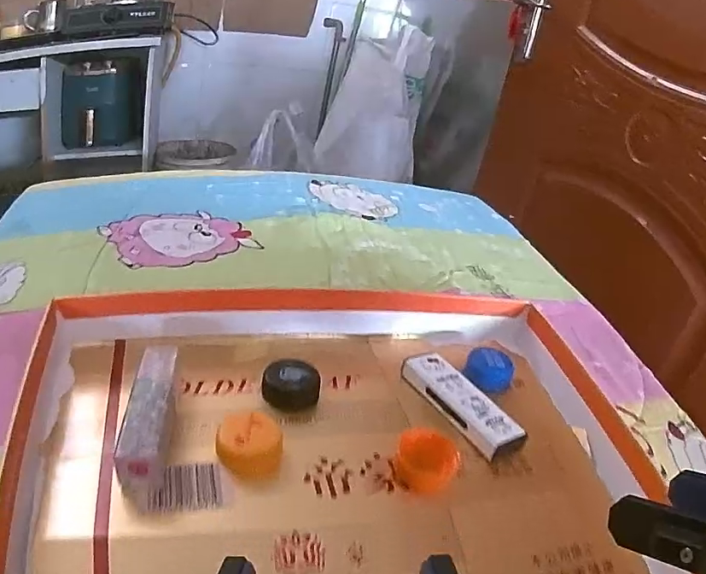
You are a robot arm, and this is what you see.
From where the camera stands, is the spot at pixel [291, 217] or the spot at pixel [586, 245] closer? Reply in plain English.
In the comparison between the spot at pixel [291, 217] and the spot at pixel [586, 245], the closer to the camera is the spot at pixel [291, 217].
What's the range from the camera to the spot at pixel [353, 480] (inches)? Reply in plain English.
The distance between the camera and the spot at pixel [353, 480] comes out to 8.6 in.
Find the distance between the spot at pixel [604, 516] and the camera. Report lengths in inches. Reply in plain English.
The spot at pixel [604, 516] lies at roughly 9.0 in from the camera.
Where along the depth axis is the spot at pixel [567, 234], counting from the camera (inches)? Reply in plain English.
The z-distance from the camera to the spot at pixel [567, 234] is 33.0 in.
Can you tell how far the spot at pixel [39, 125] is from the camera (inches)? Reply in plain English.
The spot at pixel [39, 125] lies at roughly 57.6 in from the camera.
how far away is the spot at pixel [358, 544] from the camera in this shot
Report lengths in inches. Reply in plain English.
In camera coordinates, the spot at pixel [358, 544] has a depth of 7.5 in.
